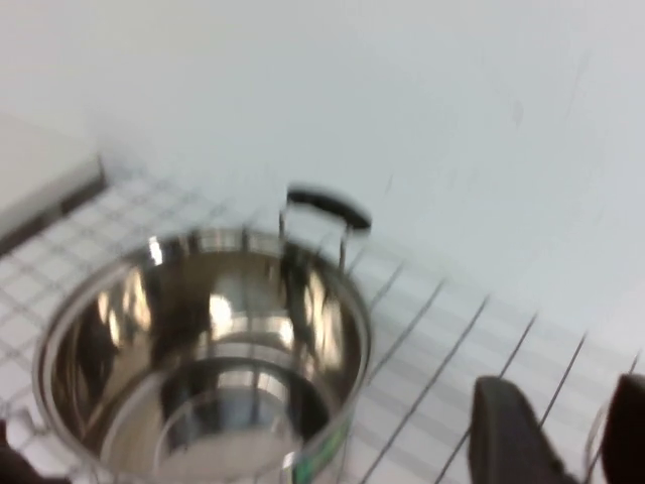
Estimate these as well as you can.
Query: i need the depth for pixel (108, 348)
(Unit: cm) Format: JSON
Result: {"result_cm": 46.2}
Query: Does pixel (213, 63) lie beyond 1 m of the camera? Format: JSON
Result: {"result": false}
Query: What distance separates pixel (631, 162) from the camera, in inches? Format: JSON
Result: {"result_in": 18.7}
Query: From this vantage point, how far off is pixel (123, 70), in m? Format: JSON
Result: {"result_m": 0.716}
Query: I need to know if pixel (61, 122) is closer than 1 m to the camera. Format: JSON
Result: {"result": true}
